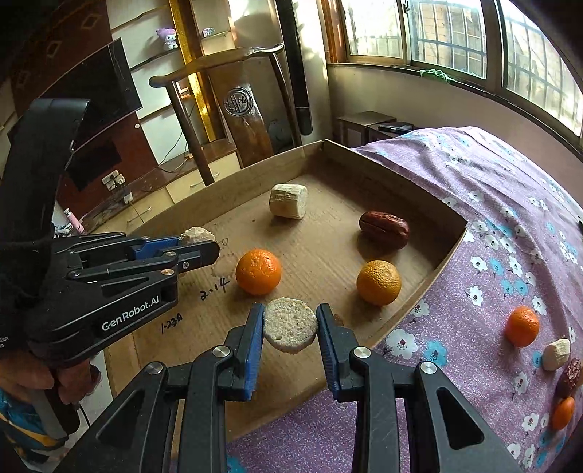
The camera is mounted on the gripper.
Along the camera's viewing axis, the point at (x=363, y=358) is 2.8 inches out.
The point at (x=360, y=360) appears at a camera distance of 2.8 inches.
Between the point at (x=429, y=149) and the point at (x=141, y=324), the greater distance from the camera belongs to the point at (x=429, y=149).
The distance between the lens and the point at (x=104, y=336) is 2.4 inches.
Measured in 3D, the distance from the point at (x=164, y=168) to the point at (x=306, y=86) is 52.0 inches.
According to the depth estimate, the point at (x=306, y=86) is 54.1 inches from the camera.
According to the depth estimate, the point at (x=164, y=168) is 61.5 inches from the camera.
